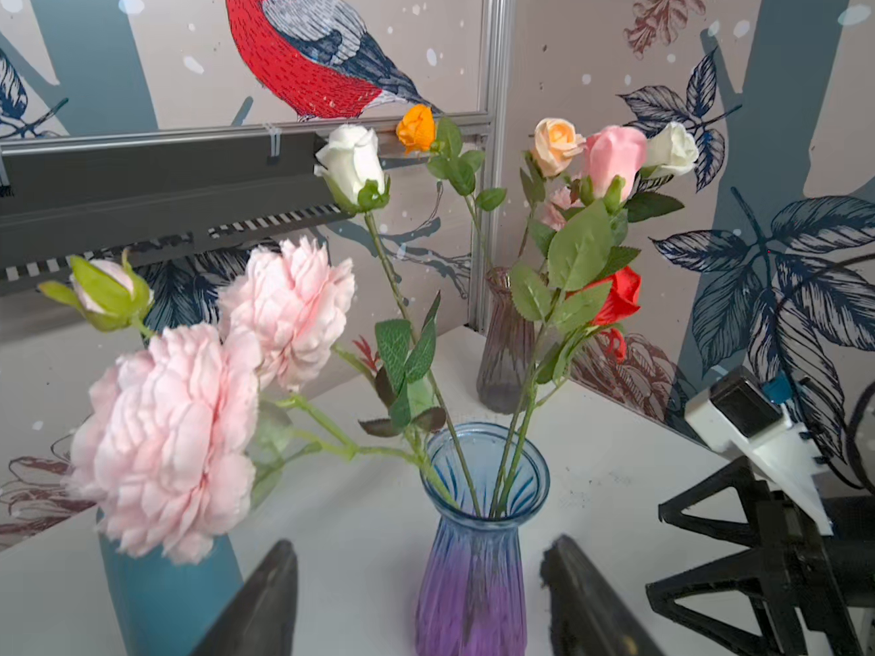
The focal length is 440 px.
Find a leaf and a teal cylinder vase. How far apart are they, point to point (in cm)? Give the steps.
Leaf: at (824, 224), depth ~ 54.6 cm
Teal cylinder vase: at (170, 599), depth ~ 32.1 cm
Gap across the image ~ 73.9 cm
Depth gap = 54.6 - 32.1 = 22.5 cm
Straight-line distance = sqrt(gap across the image**2 + depth gap**2) = sqrt(73.9**2 + 22.5**2) = 77.2 cm
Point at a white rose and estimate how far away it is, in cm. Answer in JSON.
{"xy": [670, 150], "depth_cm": 46.8}
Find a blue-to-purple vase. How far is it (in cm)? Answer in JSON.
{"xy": [469, 616], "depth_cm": 36.4}
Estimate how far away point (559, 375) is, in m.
0.373
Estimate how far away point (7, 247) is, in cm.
35.0
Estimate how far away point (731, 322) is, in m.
0.659
